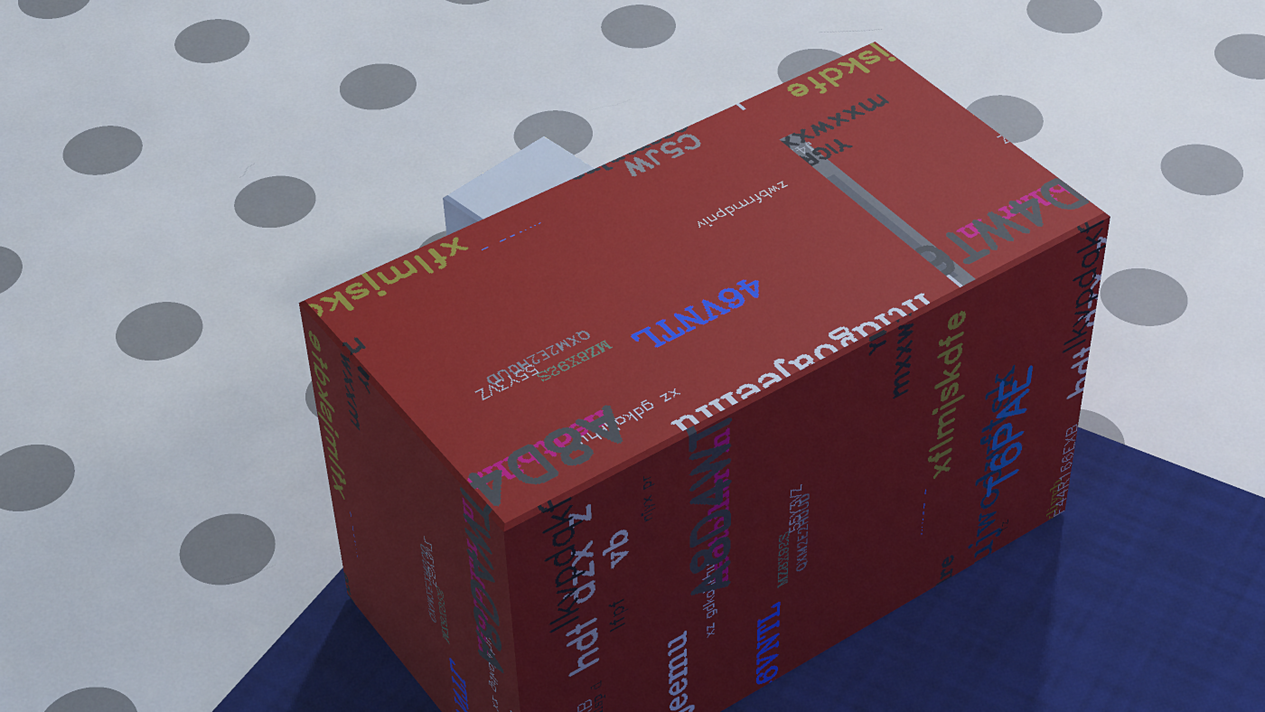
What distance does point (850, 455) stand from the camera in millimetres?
401

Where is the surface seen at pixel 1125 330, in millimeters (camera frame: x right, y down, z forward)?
(107, -6, 501)

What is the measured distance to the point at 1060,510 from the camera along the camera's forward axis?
0.46 m

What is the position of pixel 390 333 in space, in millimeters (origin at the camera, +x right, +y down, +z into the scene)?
(-41, -4, 387)

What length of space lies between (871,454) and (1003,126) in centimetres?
17.2

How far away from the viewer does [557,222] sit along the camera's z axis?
1.336 ft

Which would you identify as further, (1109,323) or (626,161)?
(1109,323)

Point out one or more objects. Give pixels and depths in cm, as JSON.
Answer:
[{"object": "box", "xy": [708, 398], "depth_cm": 37.4}]

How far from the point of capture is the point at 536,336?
0.39 metres

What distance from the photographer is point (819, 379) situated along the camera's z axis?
382 mm

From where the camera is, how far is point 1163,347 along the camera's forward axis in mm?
497

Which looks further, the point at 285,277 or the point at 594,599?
the point at 285,277

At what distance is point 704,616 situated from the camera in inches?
15.85

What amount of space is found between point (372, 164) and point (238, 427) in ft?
0.30

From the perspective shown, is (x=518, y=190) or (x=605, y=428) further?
(x=518, y=190)

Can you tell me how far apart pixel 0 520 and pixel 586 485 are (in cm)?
16.2

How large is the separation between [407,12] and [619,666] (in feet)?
0.82

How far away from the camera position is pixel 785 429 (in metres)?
0.38
